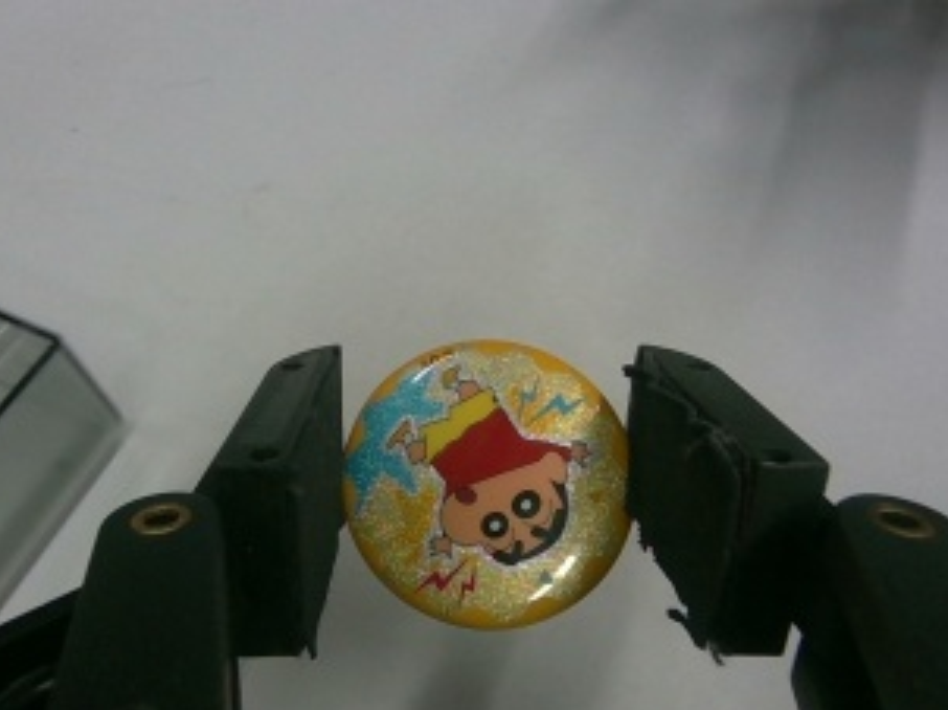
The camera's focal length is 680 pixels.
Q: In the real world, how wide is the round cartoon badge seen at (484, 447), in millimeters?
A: About 36 mm, judging by the image.
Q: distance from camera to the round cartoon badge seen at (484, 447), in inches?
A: I'd say 3.6 in.
